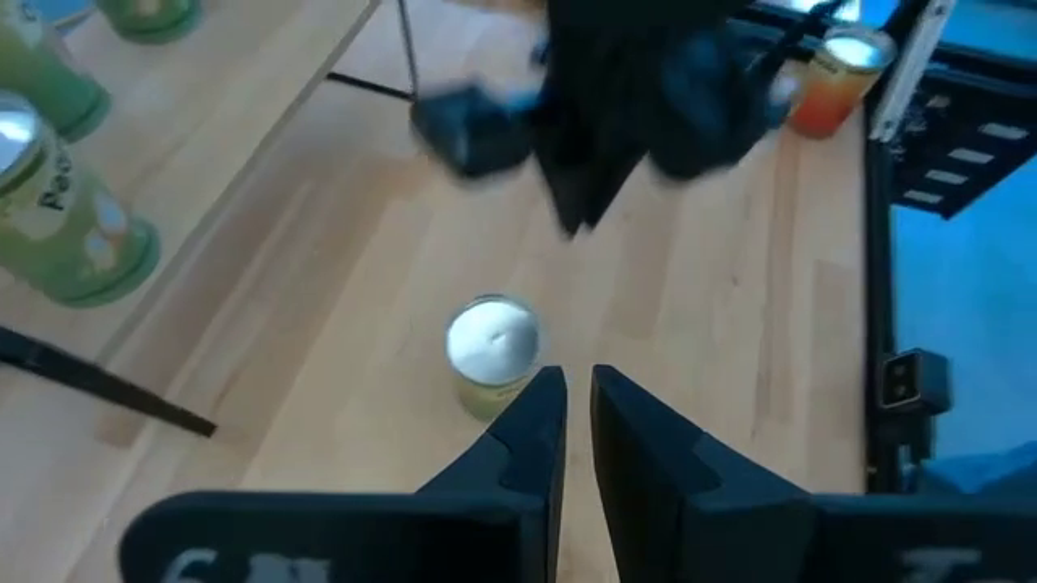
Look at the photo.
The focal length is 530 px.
**Camera-to-carried can near (854, 55) range, in centimeters? Format: JSON**
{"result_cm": 52.2}

**To pick up the carried can near (854, 55), how wide is it across, in centimeters? Format: JSON**
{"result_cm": 6.4}

**How far is it from the carried can near (854, 55) over to the green can near (138, 26), in centimeters? Format: JSON**
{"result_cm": 64.2}

**please estimate depth for the green can near (138, 26)
(in centimeters) Format: JSON**
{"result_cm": 39.8}

